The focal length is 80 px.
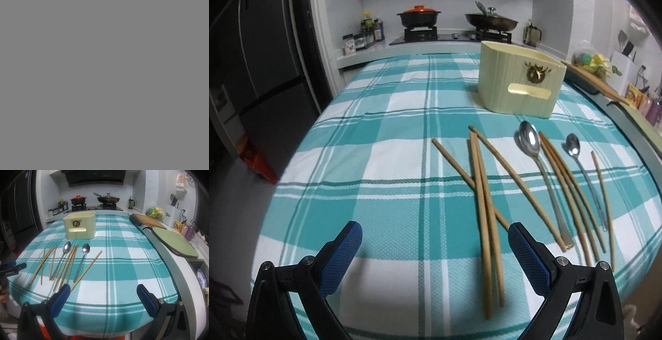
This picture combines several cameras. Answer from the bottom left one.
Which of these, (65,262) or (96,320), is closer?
(96,320)

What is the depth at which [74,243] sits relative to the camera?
0.38 m

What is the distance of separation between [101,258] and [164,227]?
0.53m

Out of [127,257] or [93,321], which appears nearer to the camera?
[93,321]

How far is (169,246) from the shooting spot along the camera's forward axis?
255mm

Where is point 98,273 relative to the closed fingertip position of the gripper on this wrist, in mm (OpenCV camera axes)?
(-16, 6, 123)

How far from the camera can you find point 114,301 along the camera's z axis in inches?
7.24

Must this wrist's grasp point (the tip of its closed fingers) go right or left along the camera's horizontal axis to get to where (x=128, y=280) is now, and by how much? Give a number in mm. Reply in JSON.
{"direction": "right", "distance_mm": 76}

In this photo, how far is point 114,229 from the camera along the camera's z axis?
0.49 meters

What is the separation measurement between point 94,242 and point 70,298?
0.920ft

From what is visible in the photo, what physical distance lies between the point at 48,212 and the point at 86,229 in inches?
35.93

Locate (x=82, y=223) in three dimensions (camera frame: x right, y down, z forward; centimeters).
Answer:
(-9.7, -17.4, 34.3)

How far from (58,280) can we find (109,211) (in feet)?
2.67

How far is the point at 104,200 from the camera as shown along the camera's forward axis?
0.81 meters

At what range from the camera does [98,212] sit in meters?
0.75

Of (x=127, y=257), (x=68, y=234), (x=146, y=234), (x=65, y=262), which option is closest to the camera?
(x=65, y=262)

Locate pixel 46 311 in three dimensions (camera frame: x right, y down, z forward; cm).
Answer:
(-5.4, 4.8, 5.0)

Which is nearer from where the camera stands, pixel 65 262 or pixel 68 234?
pixel 65 262

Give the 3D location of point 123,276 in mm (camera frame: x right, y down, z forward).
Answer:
(65, 50, 244)

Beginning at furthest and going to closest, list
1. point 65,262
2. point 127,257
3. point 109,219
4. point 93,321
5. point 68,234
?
point 109,219
point 68,234
point 127,257
point 65,262
point 93,321

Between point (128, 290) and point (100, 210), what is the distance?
0.90 metres

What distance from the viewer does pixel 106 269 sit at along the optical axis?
0.867ft

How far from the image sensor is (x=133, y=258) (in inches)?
12.00

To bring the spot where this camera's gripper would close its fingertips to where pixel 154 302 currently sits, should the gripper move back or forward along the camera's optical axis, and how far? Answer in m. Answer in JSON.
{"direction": "back", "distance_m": 0.063}

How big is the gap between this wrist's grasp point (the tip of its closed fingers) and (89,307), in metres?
0.10

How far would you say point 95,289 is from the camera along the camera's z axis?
8.37 inches

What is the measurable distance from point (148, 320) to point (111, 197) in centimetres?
113.9
